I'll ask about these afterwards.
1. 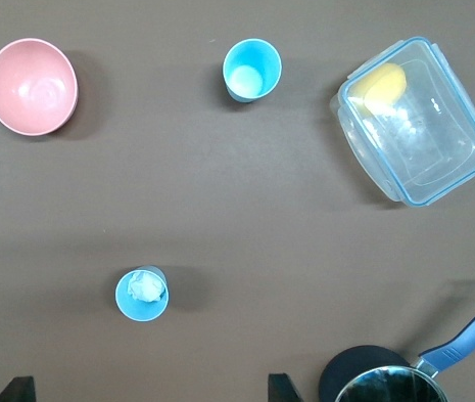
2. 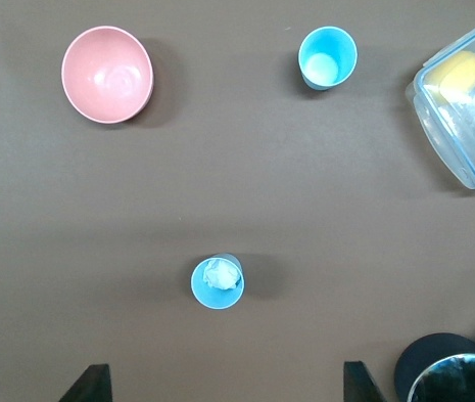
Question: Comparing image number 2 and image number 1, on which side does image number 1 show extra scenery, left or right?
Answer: right

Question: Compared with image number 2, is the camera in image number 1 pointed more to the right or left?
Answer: right

